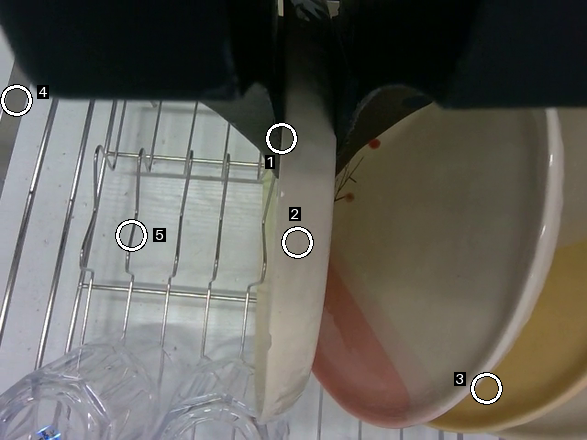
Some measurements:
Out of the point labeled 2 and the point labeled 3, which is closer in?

the point labeled 2

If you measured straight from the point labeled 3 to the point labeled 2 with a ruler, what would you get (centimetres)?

11 centimetres

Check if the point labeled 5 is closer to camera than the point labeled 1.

no

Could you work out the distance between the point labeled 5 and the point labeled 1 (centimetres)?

25 centimetres

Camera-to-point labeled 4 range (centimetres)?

34 centimetres

